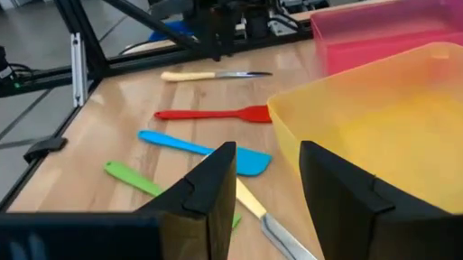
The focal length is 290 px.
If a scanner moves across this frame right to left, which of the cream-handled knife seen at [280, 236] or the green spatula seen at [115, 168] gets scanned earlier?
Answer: The cream-handled knife
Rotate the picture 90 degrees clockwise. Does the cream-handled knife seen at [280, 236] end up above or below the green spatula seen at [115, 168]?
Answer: Below
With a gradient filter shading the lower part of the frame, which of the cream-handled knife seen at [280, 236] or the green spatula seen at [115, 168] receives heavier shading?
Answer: The cream-handled knife
